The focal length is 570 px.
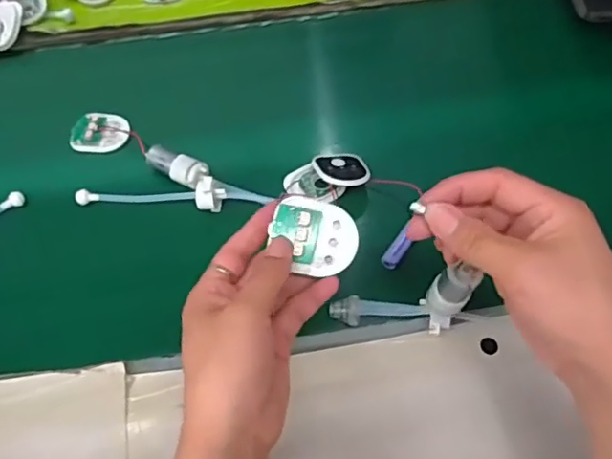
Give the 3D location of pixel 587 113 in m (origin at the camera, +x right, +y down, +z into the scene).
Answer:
(0.366, -0.151, 0.737)

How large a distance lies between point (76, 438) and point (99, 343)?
0.173 meters

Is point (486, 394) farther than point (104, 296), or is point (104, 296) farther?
point (104, 296)

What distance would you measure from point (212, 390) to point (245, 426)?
27 mm

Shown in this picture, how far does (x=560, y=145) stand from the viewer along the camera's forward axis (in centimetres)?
77.7

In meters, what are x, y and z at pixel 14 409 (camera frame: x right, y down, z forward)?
(-0.223, 0.138, 0.434)

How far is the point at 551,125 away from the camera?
0.775m

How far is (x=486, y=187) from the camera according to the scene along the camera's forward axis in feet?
1.038

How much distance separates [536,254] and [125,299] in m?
0.447

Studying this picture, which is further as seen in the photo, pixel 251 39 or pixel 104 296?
pixel 251 39

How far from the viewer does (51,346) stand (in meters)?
0.558

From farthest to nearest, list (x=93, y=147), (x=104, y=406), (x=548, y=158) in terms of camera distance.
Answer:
(x=548, y=158) → (x=93, y=147) → (x=104, y=406)

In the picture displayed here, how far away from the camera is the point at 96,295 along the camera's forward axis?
589 millimetres

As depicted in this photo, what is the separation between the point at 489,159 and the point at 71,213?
587 mm

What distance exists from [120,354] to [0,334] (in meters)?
0.120

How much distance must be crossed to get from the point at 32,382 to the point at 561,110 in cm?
69.6

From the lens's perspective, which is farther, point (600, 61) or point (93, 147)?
point (600, 61)

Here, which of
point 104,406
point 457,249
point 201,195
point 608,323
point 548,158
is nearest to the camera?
point 608,323

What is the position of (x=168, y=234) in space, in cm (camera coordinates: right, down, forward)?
(-15.1, 0.6, 62.3)

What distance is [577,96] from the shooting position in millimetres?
737

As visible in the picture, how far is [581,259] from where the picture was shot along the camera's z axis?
0.290 m

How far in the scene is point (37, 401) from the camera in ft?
1.441

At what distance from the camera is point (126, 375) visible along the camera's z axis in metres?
0.446
